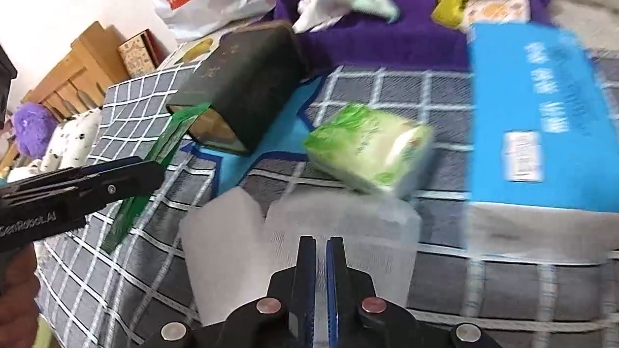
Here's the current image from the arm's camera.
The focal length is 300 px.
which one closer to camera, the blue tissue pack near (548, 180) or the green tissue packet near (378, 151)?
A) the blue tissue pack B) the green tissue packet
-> A)
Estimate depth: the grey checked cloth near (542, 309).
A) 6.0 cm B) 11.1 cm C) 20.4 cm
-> B)
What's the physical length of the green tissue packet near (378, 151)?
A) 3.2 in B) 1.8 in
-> A)
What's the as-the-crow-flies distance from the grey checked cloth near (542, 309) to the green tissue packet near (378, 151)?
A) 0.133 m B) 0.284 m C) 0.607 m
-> A)
